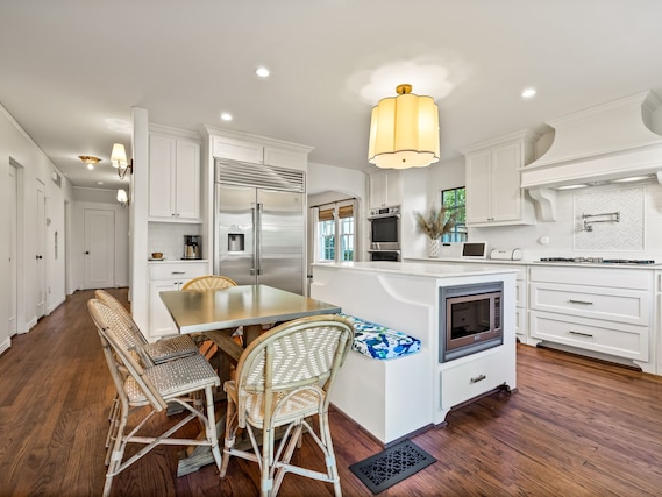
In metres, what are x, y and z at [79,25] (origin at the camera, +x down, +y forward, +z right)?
(-1.49, 2.24, -1.67)

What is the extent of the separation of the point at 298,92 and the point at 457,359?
8.91 ft

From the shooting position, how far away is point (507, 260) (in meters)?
4.17

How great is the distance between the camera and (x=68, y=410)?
7.66 feet

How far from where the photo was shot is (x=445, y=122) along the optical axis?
3.81 meters

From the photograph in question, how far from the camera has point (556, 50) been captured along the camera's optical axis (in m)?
2.38

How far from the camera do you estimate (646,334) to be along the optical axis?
2.91 m

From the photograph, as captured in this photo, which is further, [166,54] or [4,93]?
[4,93]

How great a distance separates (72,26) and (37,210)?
12.9 feet

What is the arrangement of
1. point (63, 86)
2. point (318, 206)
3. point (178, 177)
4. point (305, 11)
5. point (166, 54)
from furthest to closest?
point (318, 206), point (178, 177), point (63, 86), point (166, 54), point (305, 11)

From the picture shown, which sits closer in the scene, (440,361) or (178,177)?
(440,361)

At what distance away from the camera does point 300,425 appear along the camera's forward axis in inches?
63.8

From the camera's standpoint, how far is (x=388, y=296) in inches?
91.6

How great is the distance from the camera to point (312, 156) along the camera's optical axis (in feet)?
17.6

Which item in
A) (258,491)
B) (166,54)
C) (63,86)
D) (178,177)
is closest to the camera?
(258,491)

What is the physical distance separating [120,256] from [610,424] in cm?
1004

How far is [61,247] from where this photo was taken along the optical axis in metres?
6.88

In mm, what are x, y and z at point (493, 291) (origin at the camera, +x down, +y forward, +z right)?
(317, 2378, 1205)

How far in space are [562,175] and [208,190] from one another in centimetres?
408

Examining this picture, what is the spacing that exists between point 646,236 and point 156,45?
477cm

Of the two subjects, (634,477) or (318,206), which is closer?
(634,477)

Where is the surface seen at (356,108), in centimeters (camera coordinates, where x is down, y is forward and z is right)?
(-150, 350, 28)

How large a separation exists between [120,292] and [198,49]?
24.3ft
